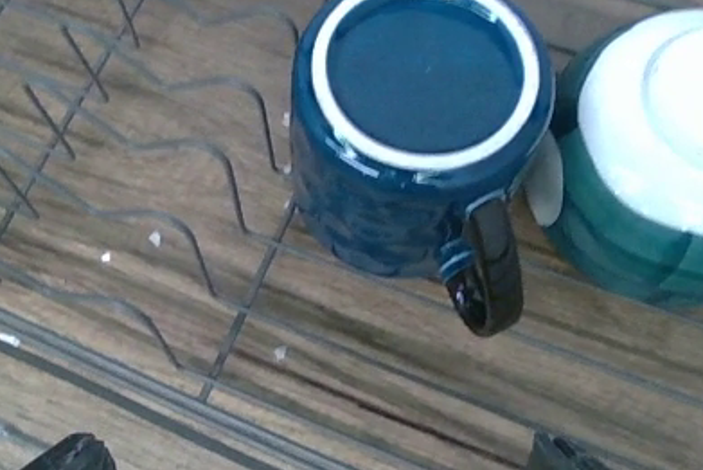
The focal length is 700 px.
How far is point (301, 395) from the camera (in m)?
0.287
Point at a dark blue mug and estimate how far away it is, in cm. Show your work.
Location: (423, 76)
Opposite edges: (291, 128), (530, 163)
Size in pixels = √((530 − 291)² + (163 − 128)²) = 242 px
Actual size ≈ 7.4 cm
Distance from the camera = focal length × actual size ÷ size in pixels = 700 × 7.4 ÷ 242 = 21.4 cm
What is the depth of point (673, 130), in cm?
22.7
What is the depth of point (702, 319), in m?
0.290
